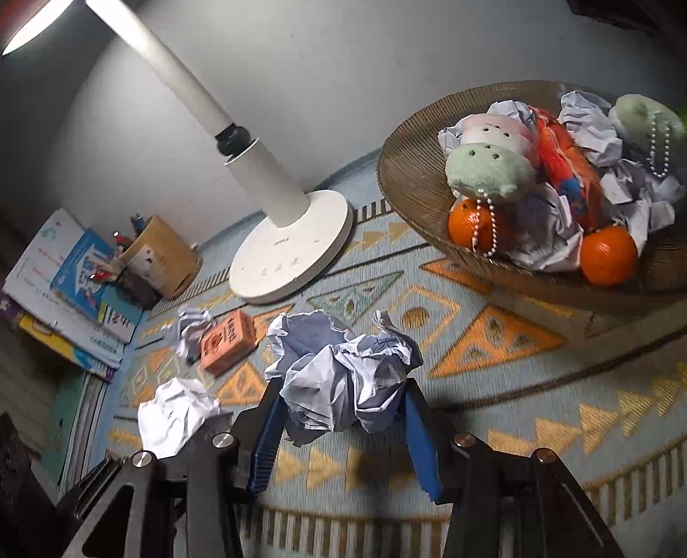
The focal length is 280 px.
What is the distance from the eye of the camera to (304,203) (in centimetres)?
31.6

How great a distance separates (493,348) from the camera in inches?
5.68

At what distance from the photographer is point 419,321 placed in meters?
0.181

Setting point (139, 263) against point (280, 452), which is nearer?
point (280, 452)

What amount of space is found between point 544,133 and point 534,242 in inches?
3.00

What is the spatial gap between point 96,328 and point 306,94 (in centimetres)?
54.1

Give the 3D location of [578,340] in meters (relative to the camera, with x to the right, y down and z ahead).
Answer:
(0.134, 0.030, 0.118)

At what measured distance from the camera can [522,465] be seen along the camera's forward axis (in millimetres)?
58

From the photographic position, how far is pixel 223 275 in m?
0.365

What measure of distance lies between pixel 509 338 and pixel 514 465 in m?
0.098

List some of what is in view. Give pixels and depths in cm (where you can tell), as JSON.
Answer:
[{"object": "bluish crumpled paper ball", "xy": [341, 378], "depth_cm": 10.0}, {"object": "brown ribbed bowl", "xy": [411, 207]}]

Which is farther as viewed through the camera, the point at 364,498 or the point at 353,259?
the point at 353,259

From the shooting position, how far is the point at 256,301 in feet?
0.880

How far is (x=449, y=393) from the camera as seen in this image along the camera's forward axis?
0.141 meters

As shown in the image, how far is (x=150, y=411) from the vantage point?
13.7 centimetres

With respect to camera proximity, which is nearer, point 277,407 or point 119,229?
point 277,407

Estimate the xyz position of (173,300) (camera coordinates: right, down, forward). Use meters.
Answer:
(-0.284, 0.029, 0.416)

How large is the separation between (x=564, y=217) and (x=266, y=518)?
0.263m
